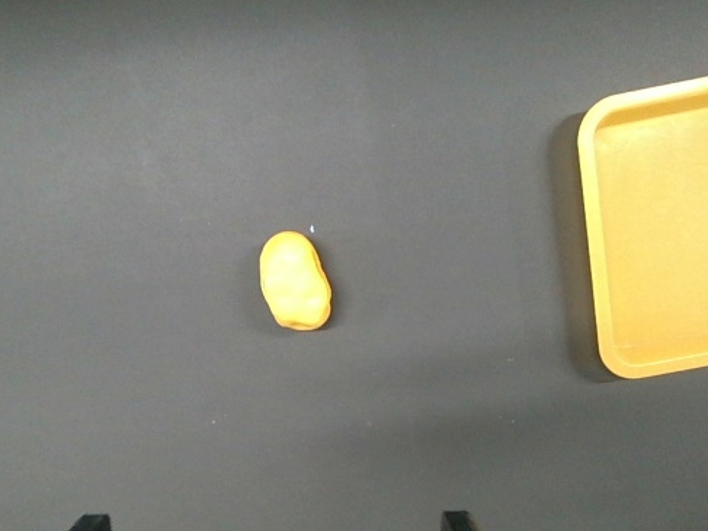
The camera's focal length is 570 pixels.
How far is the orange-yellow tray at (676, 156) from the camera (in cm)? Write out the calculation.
Physical size: about 26.1 cm
Edges: (674, 84), (702, 365)
Size in pixels = sqrt((702 - 674)^2 + (365 - 84)^2) = 282 px
Depth = focal length * physical size / size in pixels = 570 * 26.1 / 282 = 52.8 cm
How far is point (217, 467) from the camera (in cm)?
59.3
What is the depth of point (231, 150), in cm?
53.7
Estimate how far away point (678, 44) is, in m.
0.516
